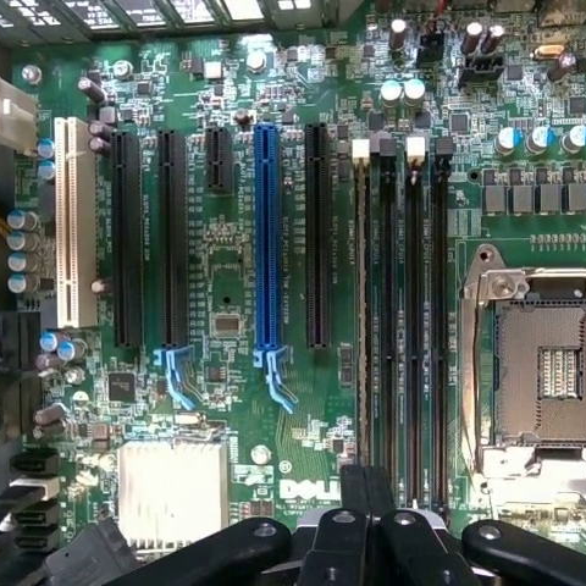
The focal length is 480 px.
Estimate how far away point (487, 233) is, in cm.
19.4
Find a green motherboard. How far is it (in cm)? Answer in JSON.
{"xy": [408, 194], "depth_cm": 19.2}
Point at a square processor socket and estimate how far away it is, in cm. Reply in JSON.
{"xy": [558, 348], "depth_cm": 19.1}
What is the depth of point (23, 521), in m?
0.206
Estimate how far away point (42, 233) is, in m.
0.210
